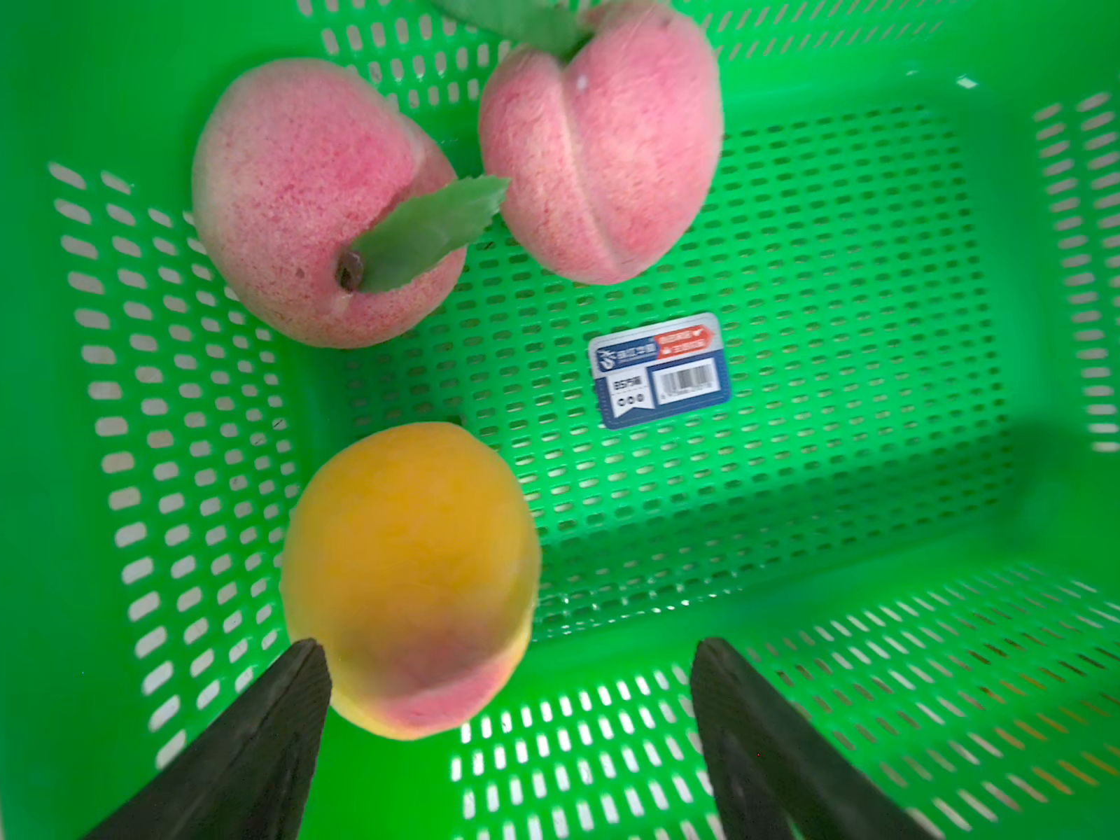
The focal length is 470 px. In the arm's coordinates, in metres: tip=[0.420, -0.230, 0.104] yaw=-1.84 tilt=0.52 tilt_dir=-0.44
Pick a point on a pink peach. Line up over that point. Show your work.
Pink peach: pixel (603, 132)
Going straight down, the gripper lands at: (497, 647)
Gap right in the picture ≈ 0.027 m
Gap up in the picture ≈ 0.113 m
Picture right, in the arm's axes = (cos(yaw), sin(yaw)) = (cos(-1.84), sin(-1.84)) = (-0.266, -0.964)
Picture up, in the arm's axes = (-sin(yaw), cos(yaw)) = (0.964, -0.266)
Move = gap right × picture right + gap up × picture up = 0.027 × (-0.266, -0.964) + 0.113 × (0.964, -0.266) = (0.102, -0.056) m
Target = tip + move = (0.420, -0.230) + (0.102, -0.056) = (0.522, -0.286) m
Length of the move = √(0.102² + (-0.056)²) = 0.116 m
Lined up to begin with (within 0.02 m)? 0.116 ≥ 0.02, so no
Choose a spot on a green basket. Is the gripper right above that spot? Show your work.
Green basket: pixel (906, 520)
Going straight down, the gripper lands at: (497, 647)
Gap right in the picture ≈ 0.178 m
Gap up in the picture ≈ 0.008 m
Picture right, in the arm's axes = (cos(yaw), sin(yaw)) = (cos(-1.84), sin(-1.84)) = (-0.266, -0.964)
Picture up, in the arm's axes = (-sin(yaw), cos(yaw)) = (0.964, -0.266)
Move = gap right × picture right + gap up × picture up = 0.178 × (-0.266, -0.964) + 0.008 × (0.964, -0.266) = (-0.040, -0.174) m
Target = tip + move = (0.420, -0.230) + (-0.040, -0.174) = (0.380, -0.404) m
Length of the move = √((-0.040)² + (-0.174)²) = 0.179 m
Lined up (within 0.02 m)? 0.179 ≥ 0.02, so no
